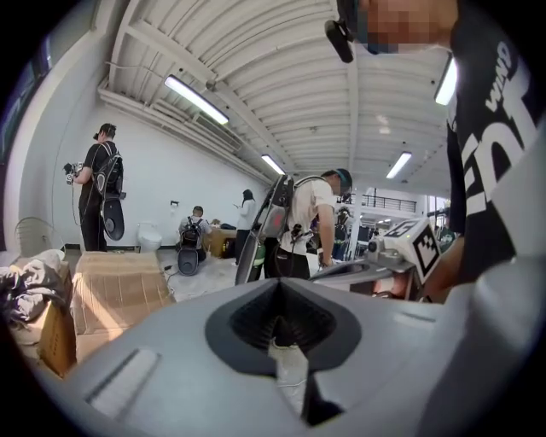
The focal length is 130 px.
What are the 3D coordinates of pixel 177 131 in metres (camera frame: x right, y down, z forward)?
(-1.927, -1.704, 1.844)

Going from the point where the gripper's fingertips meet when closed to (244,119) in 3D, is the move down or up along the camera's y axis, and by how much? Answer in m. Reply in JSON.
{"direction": "up", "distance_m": 1.739}

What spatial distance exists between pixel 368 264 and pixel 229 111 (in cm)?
283.8

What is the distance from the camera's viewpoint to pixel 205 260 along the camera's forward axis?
2345 millimetres

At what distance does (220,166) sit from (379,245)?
3.859 meters

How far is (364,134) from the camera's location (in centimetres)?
188.1

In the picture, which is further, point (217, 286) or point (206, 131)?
point (206, 131)

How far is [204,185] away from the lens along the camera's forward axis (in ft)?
9.699

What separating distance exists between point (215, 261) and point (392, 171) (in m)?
4.366

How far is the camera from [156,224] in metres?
2.032

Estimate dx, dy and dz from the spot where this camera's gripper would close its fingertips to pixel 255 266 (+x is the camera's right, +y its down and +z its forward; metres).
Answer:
(-0.136, 0.248, 0.657)

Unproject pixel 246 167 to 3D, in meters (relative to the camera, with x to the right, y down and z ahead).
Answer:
(-0.868, -1.513, 3.637)

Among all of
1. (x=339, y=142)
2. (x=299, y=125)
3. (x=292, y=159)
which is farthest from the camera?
(x=292, y=159)

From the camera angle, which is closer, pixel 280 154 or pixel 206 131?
pixel 206 131

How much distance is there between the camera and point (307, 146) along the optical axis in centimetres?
275.9

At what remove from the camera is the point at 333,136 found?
222.4 cm

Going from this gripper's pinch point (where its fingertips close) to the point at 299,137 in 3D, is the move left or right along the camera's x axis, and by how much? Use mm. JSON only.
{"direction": "right", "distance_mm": 503}

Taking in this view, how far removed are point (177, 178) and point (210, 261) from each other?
1.935m

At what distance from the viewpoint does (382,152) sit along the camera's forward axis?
7.155 feet

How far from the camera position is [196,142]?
2.293m

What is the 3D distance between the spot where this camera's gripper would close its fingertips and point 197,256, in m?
2.285

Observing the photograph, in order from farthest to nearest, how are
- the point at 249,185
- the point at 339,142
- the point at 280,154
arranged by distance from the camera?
the point at 249,185 → the point at 280,154 → the point at 339,142

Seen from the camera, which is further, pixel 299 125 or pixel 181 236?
pixel 299 125

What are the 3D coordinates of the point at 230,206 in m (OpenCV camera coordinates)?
(-1.388, -0.376, 3.805)

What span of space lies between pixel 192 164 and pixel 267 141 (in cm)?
183.0

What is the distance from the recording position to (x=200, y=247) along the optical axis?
2051 mm

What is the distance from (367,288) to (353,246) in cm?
422.2
